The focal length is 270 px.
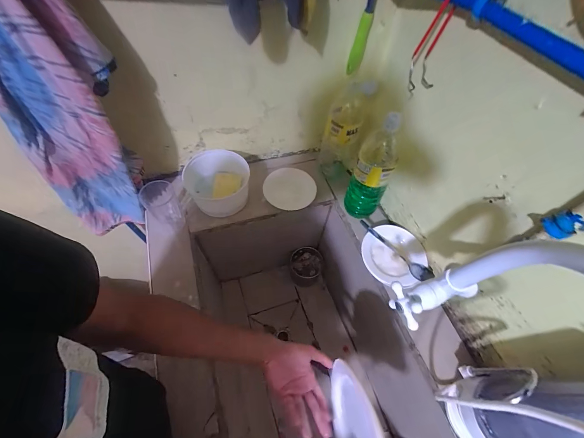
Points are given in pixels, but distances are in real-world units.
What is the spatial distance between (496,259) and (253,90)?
0.713 m

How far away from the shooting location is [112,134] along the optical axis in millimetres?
507

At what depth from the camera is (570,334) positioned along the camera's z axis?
1.223 feet

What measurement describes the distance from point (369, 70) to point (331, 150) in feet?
0.685

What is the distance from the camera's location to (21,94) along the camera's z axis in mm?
433

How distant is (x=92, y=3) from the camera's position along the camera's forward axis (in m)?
0.451

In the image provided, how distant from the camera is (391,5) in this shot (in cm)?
50.4

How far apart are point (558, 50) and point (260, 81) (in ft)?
1.947

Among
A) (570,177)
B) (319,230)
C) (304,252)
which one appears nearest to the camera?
(570,177)

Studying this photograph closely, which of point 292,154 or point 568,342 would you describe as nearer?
point 568,342

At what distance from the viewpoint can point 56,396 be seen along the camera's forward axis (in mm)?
332

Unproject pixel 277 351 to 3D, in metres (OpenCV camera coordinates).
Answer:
(-0.025, 0.234, 0.471)

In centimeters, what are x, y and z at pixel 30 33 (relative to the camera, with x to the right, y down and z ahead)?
(-36.0, -25.6, 36.7)

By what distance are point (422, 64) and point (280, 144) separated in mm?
428

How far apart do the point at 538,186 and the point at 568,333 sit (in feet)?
0.695

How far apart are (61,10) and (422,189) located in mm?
699

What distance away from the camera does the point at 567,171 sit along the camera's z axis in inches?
13.02

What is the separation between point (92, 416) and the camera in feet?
0.749

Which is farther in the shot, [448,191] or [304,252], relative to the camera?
[304,252]

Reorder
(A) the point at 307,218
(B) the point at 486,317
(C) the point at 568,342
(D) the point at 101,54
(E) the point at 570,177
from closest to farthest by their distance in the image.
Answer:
(E) the point at 570,177 → (C) the point at 568,342 → (D) the point at 101,54 → (B) the point at 486,317 → (A) the point at 307,218

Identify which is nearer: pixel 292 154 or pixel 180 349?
pixel 180 349

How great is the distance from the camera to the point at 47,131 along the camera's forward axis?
0.493 meters

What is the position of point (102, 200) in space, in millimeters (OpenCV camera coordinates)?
(-471, -45, 664)
